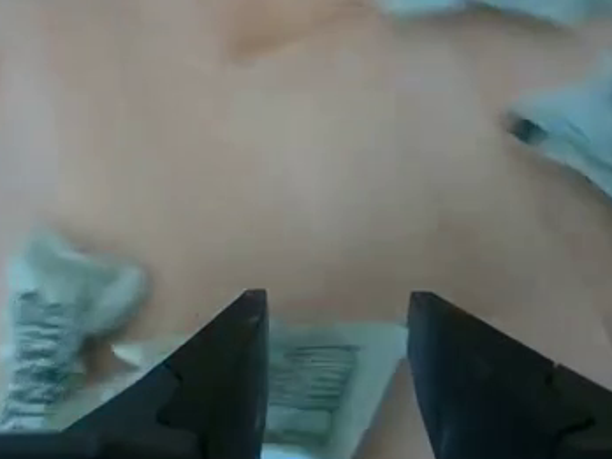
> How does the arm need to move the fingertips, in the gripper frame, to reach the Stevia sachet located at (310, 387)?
left 0.2 inches / down 0.6 inches / back 0.1 inches
